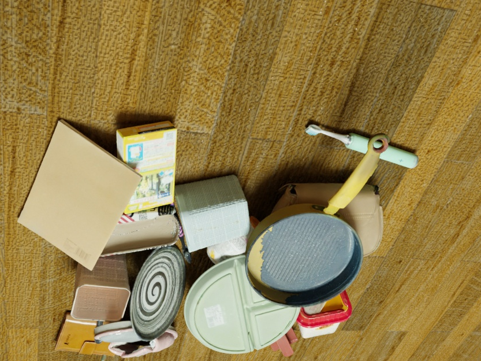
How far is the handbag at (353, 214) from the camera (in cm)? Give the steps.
Endpoints: (281, 187), (382, 237)
Actual span ≈ 20.1 cm
Span in the image = √((382 − 281)² + (237 − 187)²) = 113 px
Focal length ≈ 530 px
Depth = focal length × actual span / span in the image = 530 × 20.1 / 113 = 94.3 cm
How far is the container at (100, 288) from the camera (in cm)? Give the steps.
Endpoints: (108, 256), (108, 322)
Actual span ≈ 11.7 cm
Span in the image = 322 − 256 = 66 px
Depth = focal length × actual span / span in the image = 530 × 11.7 / 66 = 94.0 cm
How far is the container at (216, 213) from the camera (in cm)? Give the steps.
Endpoints: (179, 219), (246, 201)
Actual span ≈ 11.7 cm
Span in the image = √((246 − 179)² + (219 − 201)²) = 69 px
Depth = focal length × actual span / span in the image = 530 × 11.7 / 69 = 89.9 cm
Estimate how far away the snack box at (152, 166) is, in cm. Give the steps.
Endpoints: (146, 124), (146, 209)
Actual span ≈ 13.3 cm
Span in the image = 209 − 124 = 85 px
Depth = focal length × actual span / span in the image = 530 × 13.3 / 85 = 82.9 cm
